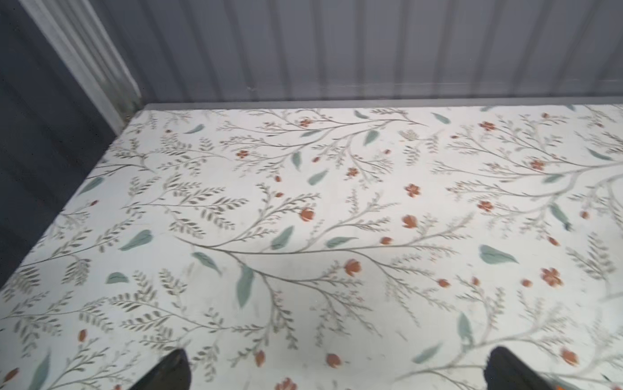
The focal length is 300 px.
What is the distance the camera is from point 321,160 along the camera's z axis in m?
0.366

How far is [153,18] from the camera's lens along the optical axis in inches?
16.81

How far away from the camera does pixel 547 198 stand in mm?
290

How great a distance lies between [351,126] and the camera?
397 mm

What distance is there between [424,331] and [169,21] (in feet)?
1.541

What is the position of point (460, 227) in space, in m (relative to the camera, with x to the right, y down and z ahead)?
(0.147, 0.030, 0.284)

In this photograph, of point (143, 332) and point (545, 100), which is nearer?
point (143, 332)

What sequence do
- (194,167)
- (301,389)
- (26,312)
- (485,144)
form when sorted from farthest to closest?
(194,167) → (485,144) → (26,312) → (301,389)

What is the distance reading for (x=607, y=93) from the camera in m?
0.402

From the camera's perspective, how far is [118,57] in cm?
47.5

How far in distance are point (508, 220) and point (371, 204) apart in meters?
0.136

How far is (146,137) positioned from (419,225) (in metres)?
0.375

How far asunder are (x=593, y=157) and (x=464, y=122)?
144 millimetres

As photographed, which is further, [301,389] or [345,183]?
[345,183]

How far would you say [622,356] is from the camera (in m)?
0.201

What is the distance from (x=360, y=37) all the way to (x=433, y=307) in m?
0.330

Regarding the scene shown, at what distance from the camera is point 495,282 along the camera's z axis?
9.72 inches

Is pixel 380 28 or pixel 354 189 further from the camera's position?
pixel 380 28

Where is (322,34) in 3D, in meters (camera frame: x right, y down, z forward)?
(0.016, -0.204, 0.408)

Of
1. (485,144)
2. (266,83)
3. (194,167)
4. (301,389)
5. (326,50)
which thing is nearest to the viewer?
(301,389)

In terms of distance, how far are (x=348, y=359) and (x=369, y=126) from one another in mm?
266

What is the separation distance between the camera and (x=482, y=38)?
37.8 cm

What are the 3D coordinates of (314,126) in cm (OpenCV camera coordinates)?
(0.6, -8.6, 40.6)
